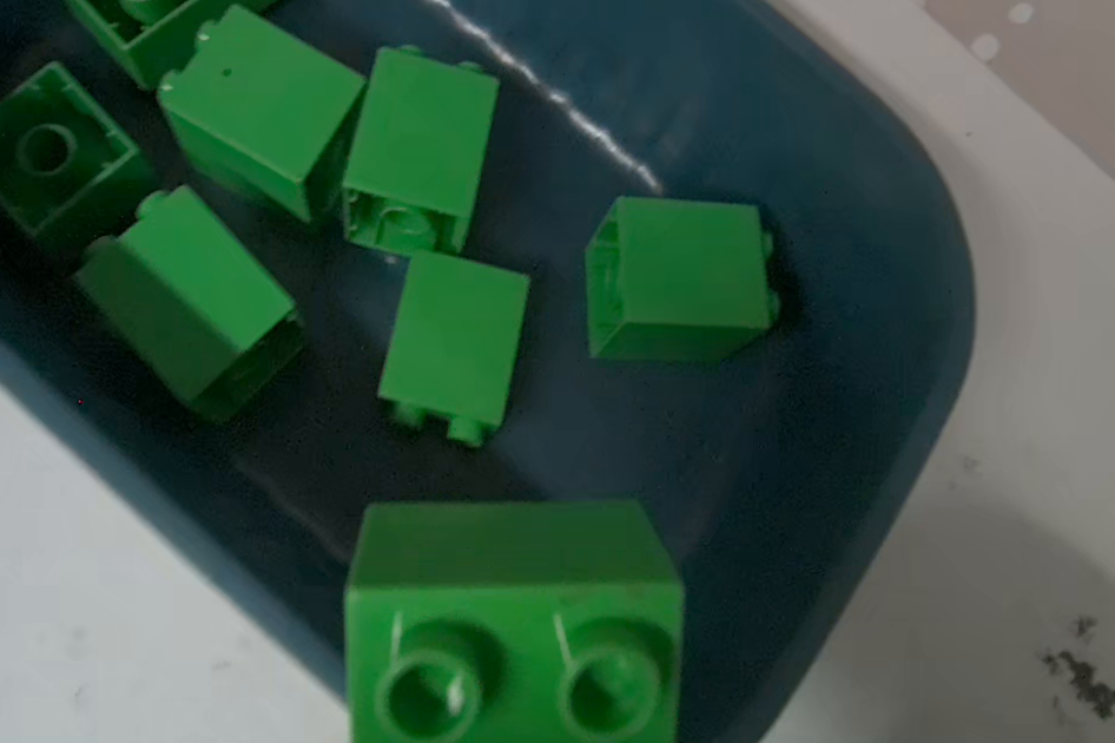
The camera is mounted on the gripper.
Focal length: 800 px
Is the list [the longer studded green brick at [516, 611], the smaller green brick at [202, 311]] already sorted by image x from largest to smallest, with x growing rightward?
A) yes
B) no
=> A
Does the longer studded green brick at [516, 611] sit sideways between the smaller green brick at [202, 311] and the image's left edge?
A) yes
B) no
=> B
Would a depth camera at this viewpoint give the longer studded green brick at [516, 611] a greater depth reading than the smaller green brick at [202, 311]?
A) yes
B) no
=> B
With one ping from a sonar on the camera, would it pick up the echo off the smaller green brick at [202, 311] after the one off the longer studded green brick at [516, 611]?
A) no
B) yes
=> B
